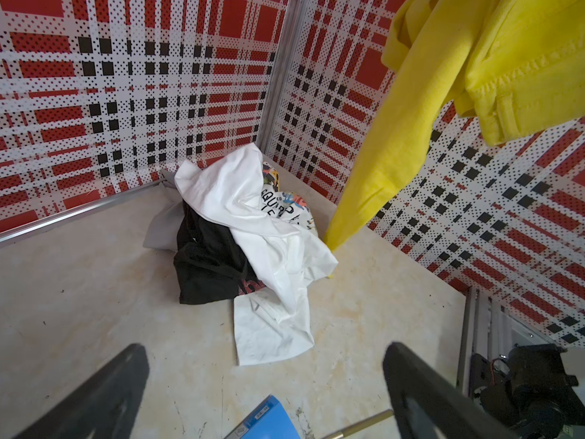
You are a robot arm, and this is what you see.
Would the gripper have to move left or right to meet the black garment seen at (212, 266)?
Left for the black garment seen at (212, 266).
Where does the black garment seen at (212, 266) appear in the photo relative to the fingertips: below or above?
The black garment seen at (212, 266) appears above the fingertips in the photo.
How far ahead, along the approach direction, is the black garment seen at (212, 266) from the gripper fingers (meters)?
The black garment seen at (212, 266) is 0.233 m ahead.
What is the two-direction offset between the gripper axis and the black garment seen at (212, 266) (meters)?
Aligning the claw with the black garment seen at (212, 266) in the gripper's own frame takes 0.072 m left and 0.135 m down.
